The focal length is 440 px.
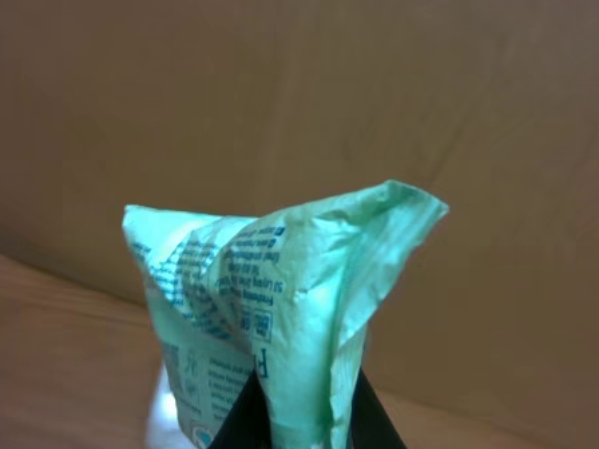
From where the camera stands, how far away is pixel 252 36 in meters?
0.325

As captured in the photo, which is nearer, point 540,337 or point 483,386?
point 540,337

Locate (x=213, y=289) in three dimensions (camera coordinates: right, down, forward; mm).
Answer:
(-20, 15, 101)

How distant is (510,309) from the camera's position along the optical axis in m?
0.425

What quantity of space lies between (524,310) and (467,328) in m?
0.061

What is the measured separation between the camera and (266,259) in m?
0.082

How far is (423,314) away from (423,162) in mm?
184

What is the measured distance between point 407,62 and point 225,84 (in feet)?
0.474

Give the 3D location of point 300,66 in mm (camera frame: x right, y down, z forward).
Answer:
(1, -120, 330)

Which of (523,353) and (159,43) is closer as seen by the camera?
(159,43)

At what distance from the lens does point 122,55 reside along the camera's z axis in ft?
1.187

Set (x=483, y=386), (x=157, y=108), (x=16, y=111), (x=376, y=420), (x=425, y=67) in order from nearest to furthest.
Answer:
(x=376, y=420) < (x=425, y=67) < (x=157, y=108) < (x=16, y=111) < (x=483, y=386)

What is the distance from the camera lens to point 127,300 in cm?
55.3

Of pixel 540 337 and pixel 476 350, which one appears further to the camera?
pixel 476 350

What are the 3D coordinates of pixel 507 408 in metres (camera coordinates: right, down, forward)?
(0.256, 0.226, 0.519)

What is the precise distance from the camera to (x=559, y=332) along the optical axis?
42.6cm

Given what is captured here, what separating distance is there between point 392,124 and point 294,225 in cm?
28.0

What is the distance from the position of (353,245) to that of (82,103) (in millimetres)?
402

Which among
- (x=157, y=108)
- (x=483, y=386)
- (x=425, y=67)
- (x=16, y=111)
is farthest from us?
(x=483, y=386)

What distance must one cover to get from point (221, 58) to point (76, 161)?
0.207 m

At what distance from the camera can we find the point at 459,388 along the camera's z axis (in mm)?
517

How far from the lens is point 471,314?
1.451ft

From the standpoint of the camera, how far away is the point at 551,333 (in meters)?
0.430
